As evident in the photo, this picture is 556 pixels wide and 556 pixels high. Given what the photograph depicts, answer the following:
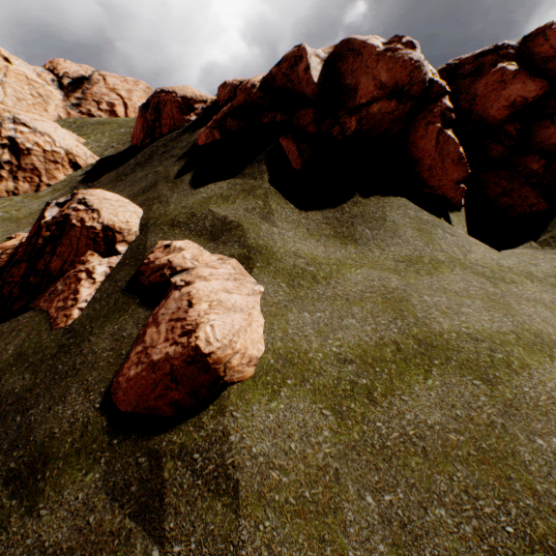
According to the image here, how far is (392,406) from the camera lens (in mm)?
5510

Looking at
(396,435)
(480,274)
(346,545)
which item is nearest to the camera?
(346,545)

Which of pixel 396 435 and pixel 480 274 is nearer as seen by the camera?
pixel 396 435

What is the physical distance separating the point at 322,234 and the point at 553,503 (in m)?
7.40

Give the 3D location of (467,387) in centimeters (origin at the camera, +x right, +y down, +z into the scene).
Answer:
(354, 204, 585)

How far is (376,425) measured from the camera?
208 inches

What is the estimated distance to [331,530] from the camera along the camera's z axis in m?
4.35

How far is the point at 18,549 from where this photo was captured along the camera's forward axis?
4.44m

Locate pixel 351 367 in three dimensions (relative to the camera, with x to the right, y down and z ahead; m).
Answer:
(1.40, 1.72, 5.96)

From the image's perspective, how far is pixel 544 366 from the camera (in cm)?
636

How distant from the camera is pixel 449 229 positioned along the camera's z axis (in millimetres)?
10982

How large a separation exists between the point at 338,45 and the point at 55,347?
1481 centimetres

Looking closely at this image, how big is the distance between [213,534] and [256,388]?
2.00m

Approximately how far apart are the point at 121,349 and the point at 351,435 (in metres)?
4.82

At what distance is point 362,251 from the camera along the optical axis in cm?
938

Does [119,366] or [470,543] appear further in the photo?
[119,366]

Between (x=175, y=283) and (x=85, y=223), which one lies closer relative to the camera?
(x=175, y=283)

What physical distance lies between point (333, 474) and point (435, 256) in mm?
7277

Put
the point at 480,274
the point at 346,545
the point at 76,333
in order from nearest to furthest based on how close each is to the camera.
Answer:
the point at 346,545 < the point at 76,333 < the point at 480,274

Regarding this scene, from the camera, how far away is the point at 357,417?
536cm

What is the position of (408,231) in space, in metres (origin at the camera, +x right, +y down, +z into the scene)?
(4.29, -1.53, 10.19)

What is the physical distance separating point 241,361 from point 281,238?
14.3ft

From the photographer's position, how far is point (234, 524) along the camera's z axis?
418 cm
